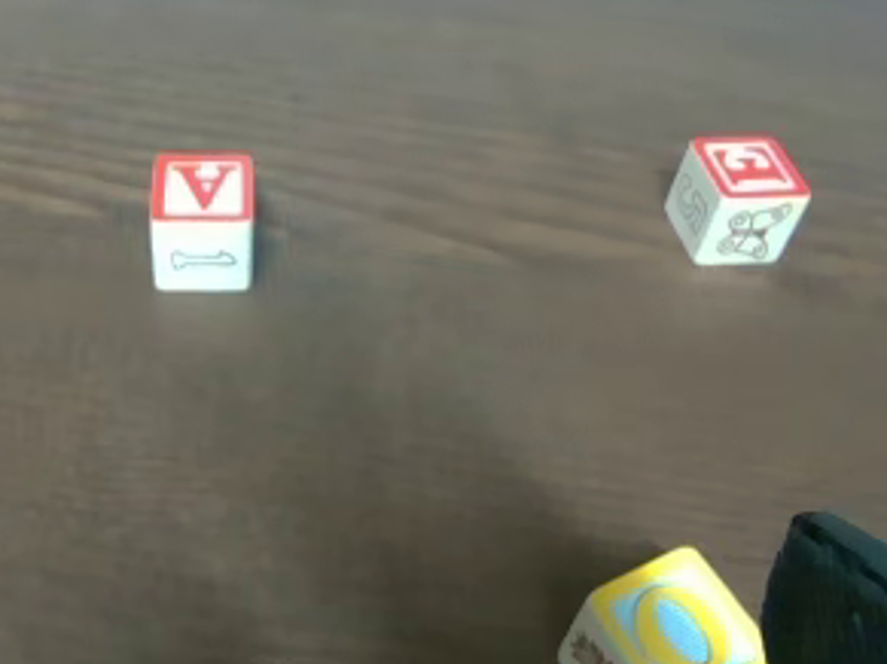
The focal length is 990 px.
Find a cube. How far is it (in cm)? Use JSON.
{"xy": [199, 184], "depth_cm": 29.8}
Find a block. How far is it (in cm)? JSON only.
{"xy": [659, 653], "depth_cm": 20.2}
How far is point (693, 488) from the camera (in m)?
0.265
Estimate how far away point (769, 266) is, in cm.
32.8
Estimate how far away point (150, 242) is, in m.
0.295
